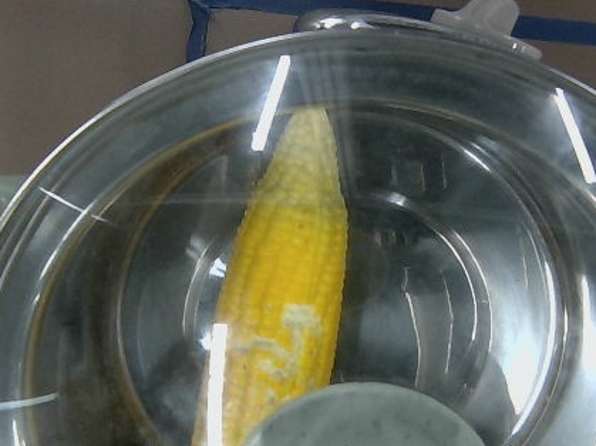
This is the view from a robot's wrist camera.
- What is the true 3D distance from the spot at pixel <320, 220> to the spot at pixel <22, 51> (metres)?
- 0.170 m
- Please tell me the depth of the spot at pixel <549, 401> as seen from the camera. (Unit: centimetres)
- 27.5 cm
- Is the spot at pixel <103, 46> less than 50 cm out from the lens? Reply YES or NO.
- YES
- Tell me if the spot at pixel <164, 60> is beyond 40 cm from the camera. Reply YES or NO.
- NO
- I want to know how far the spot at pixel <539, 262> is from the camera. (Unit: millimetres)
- 263 mm
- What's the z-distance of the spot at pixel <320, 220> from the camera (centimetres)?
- 23.4 cm
